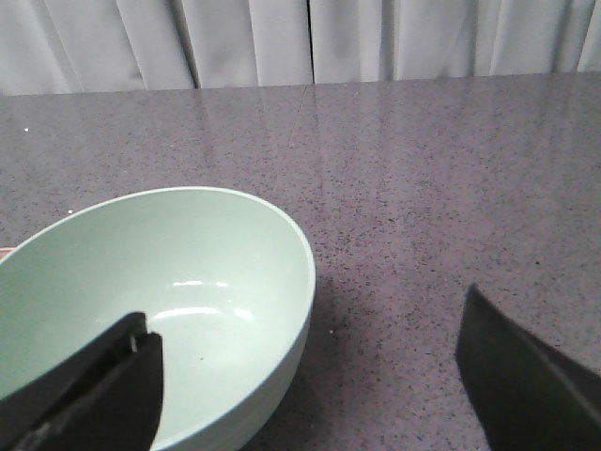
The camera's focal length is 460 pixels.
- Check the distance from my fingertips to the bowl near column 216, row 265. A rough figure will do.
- About 9 inches from the bowl near column 216, row 265.
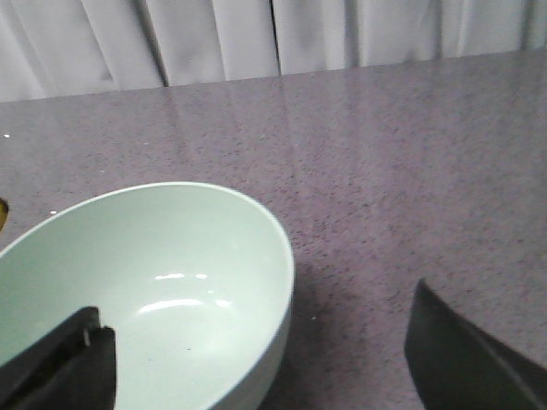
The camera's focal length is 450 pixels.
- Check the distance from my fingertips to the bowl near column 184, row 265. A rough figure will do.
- About 10 inches from the bowl near column 184, row 265.
